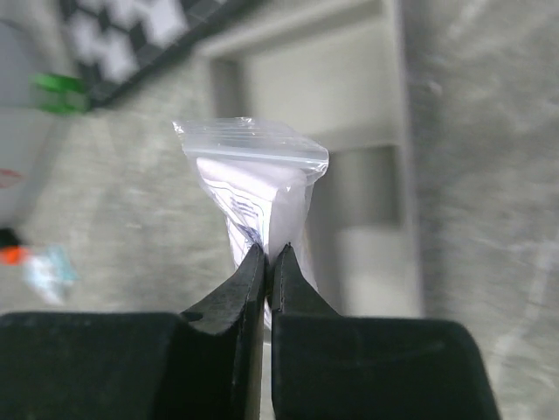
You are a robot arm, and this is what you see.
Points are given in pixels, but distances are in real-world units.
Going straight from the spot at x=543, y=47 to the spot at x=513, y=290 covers 13.7 cm.
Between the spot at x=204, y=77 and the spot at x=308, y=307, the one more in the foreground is the spot at x=308, y=307.
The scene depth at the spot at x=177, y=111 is 32.2 cm.
